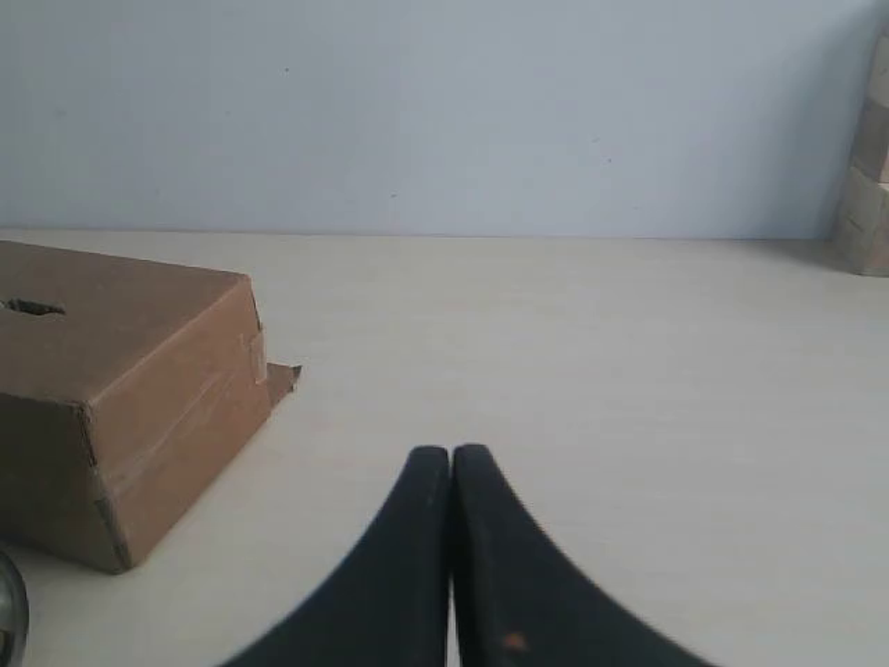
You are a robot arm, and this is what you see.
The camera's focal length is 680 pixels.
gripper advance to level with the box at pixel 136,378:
19.9 centimetres.
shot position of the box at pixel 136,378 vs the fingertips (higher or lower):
Higher.
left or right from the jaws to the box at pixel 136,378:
Left.
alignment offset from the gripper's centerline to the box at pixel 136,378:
14.6 centimetres left and 7.4 centimetres down.
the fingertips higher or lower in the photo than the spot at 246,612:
Higher.
